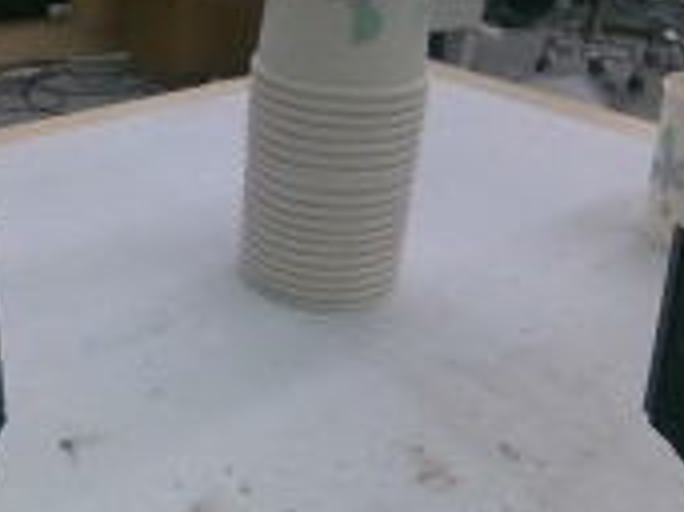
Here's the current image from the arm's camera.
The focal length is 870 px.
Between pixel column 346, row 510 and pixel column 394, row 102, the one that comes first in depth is pixel column 346, row 510.
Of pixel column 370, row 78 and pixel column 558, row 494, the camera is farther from pixel column 370, row 78.
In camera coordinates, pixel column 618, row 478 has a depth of 0.294 m.
